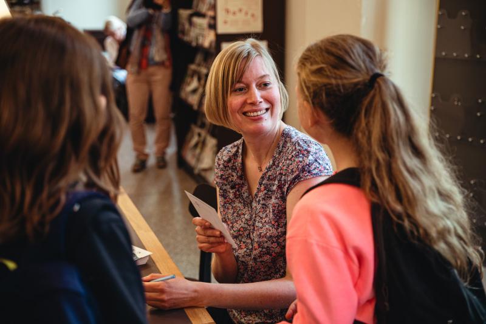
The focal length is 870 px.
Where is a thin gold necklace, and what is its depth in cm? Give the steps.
Pixel: (267, 151)
Edge pixels: (257, 166), (280, 126)
Apparent size = sqrt((280 - 257)^2 + (166 - 126)^2) = 46 px
True size ≈ 11.9 cm
Distance from the camera = focal length * true size / apparent size = 870 * 11.9 / 46 = 225.1 cm
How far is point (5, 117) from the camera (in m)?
1.63
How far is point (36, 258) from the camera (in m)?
1.64
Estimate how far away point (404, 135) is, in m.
1.79
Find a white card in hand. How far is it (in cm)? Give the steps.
Pixel: (210, 217)
Edge pixels: (184, 190), (236, 247)
Apparent size = sqrt((236 - 184)^2 + (247 - 190)^2) = 77 px
True size ≈ 18.4 cm
Distance from the camera = focal length * true size / apparent size = 870 * 18.4 / 77 = 207.9 cm
